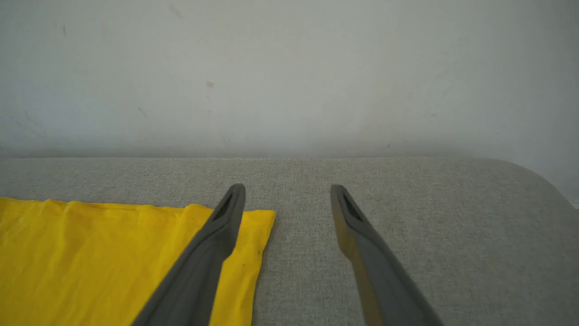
Looking at the point at [253, 72] and the point at [321, 139], what sits nearer the lens is the point at [253, 72].
Checking the point at [267, 297] against the point at [199, 58], the one with less depth is the point at [267, 297].
As far as I can tell, the point at [420, 49] is 0.249 m from the camera.
The image puts the point at [256, 205] at a depth of 0.249 m.
The wall at [289, 68] appears at a camera distance of 0.264 m.
The camera sees the point at [470, 198] at a depth of 0.254 m.
